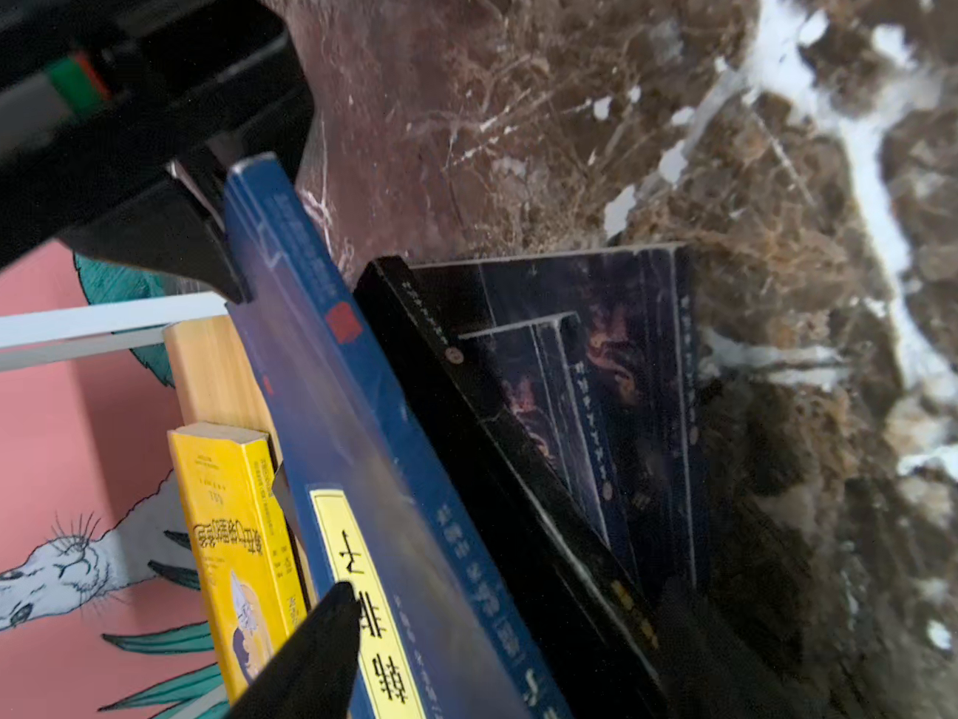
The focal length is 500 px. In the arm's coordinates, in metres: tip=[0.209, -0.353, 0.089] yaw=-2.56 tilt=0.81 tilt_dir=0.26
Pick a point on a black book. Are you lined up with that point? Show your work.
Black book: at (586, 616)
Where the gripper would land if it went straight down: (666, 478)
Offset right in the picture: about -0.005 m
Offset up in the picture: about -0.027 m
Picture right, in the arm's axes = (cos(yaw), sin(yaw)) = (cos(-2.56), sin(-2.56)) = (-0.836, -0.549)
Picture up, in the arm's axes = (-sin(yaw), cos(yaw)) = (0.549, -0.836)
Move = offset right * picture right + offset up * picture up = -0.005 * (-0.836, -0.549) + (-0.027) * (0.549, -0.836) = (-0.011, 0.025) m
Target = tip + move = (0.209, -0.353) + (-0.011, 0.025) = (0.198, -0.328) m
Length of the move = sqrt((-0.011)^2 + 0.025^2) = 0.027 m
Lined up (within 0.02 m)? 0.027 >= 0.02, so no
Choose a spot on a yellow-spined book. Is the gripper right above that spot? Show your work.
Yellow-spined book: at (241, 545)
Where the gripper would land if it went straight down: (666, 478)
Offset right in the picture: about -0.244 m
Offset up in the picture: about -0.121 m
Picture right, in the arm's axes = (cos(yaw), sin(yaw)) = (cos(-2.56), sin(-2.56)) = (-0.836, -0.549)
Picture up, in the arm's axes = (-sin(yaw), cos(yaw)) = (0.549, -0.836)
Move = offset right * picture right + offset up * picture up = -0.244 * (-0.836, -0.549) + (-0.121) * (0.549, -0.836) = (0.138, 0.235) m
Target = tip + move = (0.209, -0.353) + (0.138, 0.235) = (0.347, -0.118) m
Length of the move = sqrt(0.138^2 + 0.235^2) = 0.273 m
Lined up (within 0.02 m)? 0.273 >= 0.02, so no
